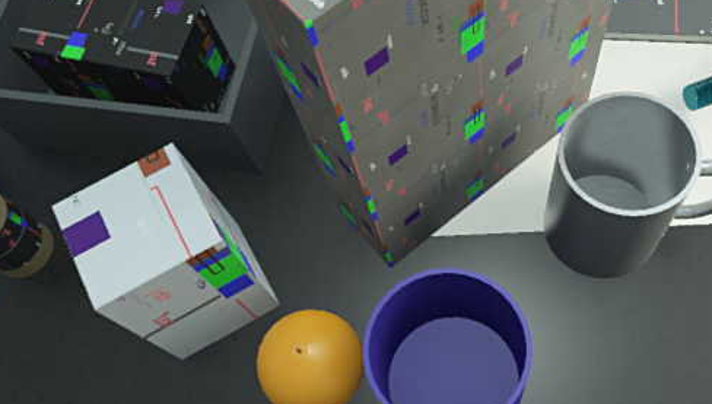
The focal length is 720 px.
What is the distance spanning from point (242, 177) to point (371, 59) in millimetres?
268

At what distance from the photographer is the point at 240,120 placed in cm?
50.8

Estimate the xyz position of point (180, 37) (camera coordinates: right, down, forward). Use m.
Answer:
(-0.120, -0.113, 0.521)

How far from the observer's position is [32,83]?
0.600m

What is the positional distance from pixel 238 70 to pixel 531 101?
19.9cm

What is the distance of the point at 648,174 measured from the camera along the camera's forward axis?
0.472m

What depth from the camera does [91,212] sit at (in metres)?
0.421

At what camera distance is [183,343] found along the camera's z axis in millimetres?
483

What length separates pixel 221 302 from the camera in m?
0.462

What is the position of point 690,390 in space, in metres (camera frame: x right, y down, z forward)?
(0.214, 0.120, 0.441)

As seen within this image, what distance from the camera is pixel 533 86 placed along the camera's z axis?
17.27 inches

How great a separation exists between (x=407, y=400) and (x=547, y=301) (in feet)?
0.381

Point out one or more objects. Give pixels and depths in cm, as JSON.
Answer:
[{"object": "mug", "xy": [453, 363], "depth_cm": 46.9}]

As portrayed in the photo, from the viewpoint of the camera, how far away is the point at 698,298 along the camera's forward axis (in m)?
0.464
